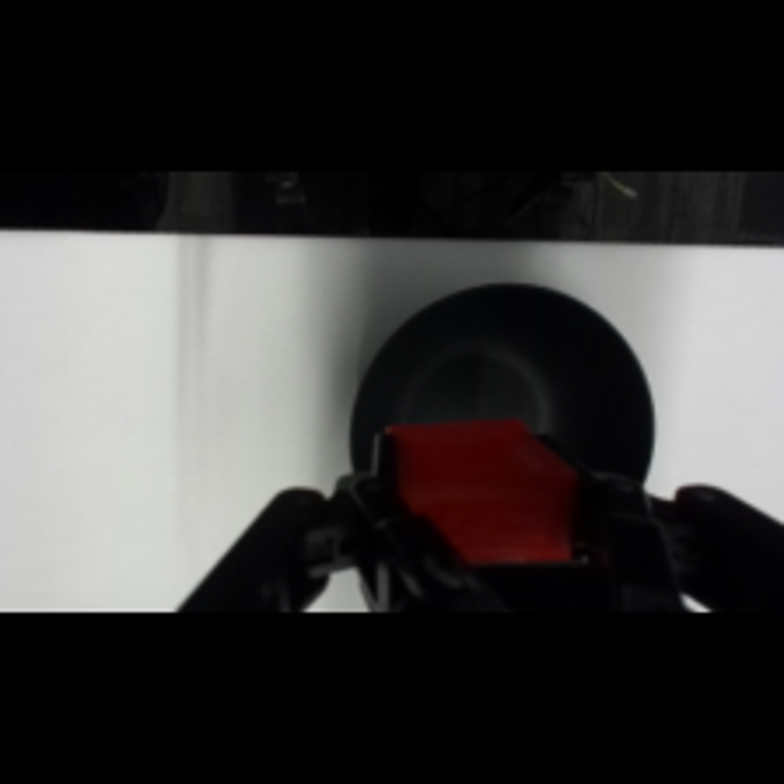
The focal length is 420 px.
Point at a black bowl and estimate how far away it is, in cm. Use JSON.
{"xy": [540, 358], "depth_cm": 28.4}
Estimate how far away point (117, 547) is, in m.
0.301
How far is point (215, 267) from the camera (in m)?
0.284
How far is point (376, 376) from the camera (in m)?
0.247
